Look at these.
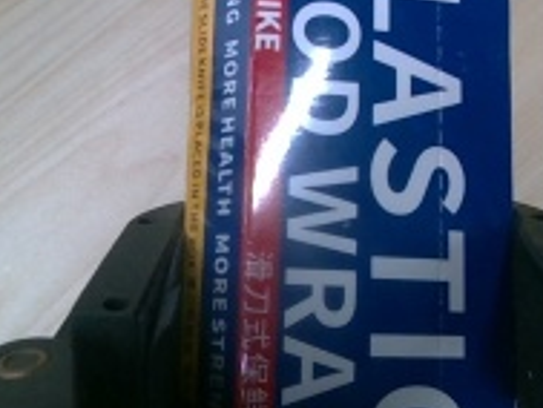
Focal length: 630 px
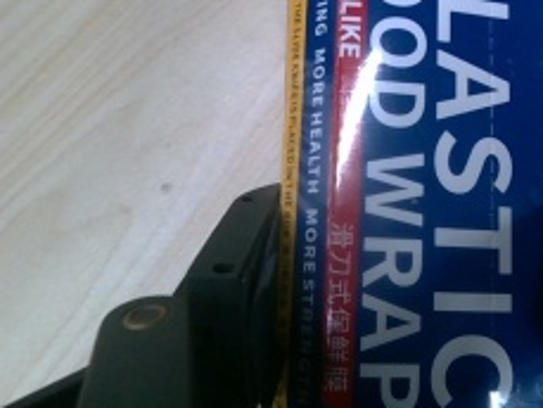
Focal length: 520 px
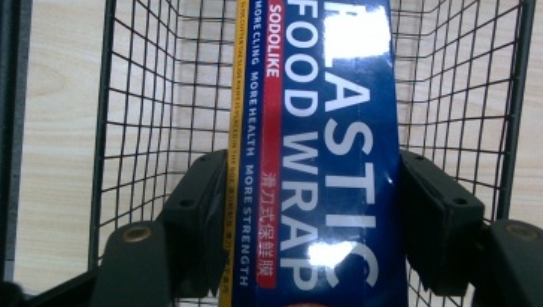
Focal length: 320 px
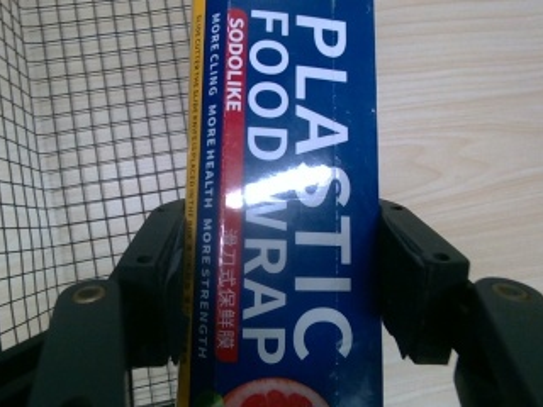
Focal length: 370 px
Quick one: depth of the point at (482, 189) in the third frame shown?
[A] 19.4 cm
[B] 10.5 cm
A

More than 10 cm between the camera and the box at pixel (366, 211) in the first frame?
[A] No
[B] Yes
A

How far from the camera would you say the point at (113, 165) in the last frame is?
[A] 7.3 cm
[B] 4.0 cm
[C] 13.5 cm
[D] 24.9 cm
D

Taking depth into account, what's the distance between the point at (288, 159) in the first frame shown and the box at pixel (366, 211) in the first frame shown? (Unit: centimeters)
1.2 cm

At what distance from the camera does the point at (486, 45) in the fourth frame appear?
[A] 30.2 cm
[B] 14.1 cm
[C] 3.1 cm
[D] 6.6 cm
A

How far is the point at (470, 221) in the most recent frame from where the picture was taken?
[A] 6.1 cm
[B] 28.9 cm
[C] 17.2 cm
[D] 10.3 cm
B

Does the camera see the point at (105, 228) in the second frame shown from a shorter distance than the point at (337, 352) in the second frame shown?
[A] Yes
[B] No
B

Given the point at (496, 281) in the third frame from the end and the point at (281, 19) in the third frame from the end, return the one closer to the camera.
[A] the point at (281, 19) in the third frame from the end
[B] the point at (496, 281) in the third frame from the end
B

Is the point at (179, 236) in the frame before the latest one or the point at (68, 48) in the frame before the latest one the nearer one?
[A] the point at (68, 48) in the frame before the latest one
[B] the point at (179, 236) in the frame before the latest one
B

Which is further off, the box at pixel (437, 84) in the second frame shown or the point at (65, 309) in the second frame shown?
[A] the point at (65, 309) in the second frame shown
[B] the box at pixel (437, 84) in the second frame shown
A

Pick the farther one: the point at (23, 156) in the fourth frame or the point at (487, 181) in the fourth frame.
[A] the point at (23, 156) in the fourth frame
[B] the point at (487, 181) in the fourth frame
B

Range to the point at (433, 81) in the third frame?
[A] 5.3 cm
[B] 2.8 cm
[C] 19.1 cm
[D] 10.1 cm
C

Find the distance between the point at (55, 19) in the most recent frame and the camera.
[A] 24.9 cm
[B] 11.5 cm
A

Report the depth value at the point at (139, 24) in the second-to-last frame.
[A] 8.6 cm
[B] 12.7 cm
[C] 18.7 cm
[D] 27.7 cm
C

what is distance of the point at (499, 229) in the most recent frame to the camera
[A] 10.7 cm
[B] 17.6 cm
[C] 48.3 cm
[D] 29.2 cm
D

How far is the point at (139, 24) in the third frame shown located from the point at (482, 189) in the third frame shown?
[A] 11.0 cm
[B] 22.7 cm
B

